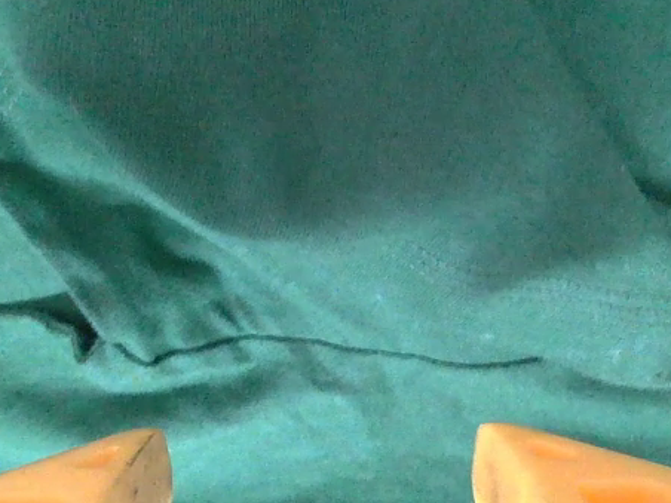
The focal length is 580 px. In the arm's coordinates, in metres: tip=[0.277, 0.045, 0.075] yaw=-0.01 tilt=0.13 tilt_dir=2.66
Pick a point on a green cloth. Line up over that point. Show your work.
Green cloth: at (367, 55)
Where the gripper would land: (343, 290)
Error right in the image ≈ 0.005 m
Error up in the image ≈ 0.057 m
Image right, in the arm's axes = (cos(yaw), sin(yaw)) = (cos(-0.01), sin(-0.01)) = (1.000, -0.010)
Image up, in the arm's axes = (-sin(yaw), cos(yaw)) = (0.010, 1.000)
Move = error right × image right + error up × image up = 0.005 × (1.000, -0.010) + 0.057 × (0.010, 1.000) = (0.006, 0.057) m
Target = tip + move = (0.277, 0.045) + (0.006, 0.057) = (0.283, 0.102) m
Length of the move = √(0.006² + 0.057²) = 0.057 m
Lined up before moving (within 0.02 m)? 0.057 ≥ 0.02, so no
